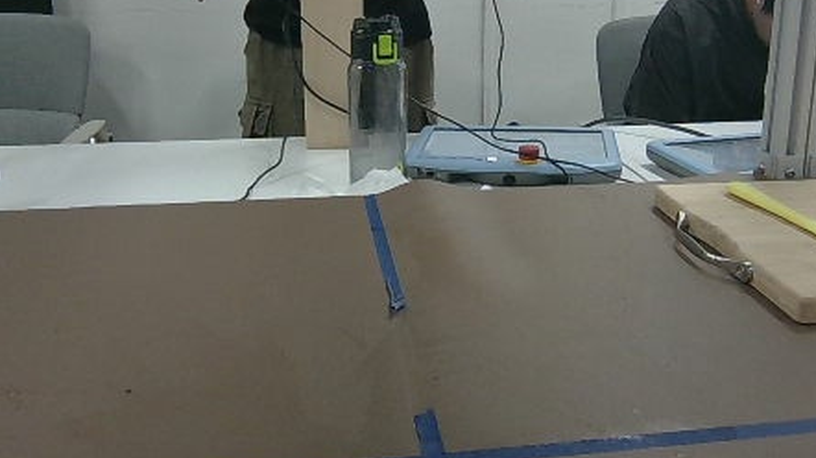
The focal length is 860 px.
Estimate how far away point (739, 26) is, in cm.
179.2
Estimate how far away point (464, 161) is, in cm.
117.0
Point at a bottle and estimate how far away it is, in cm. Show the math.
Location: (377, 65)
Edge pixels: (349, 98), (405, 98)
Size in pixels = 405 - 349 = 56 px
Physical size: about 6.4 cm
Distance from the camera = focal length * physical size / size in pixels = 860 * 6.4 / 56 = 98.3 cm
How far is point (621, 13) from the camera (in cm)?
275.6
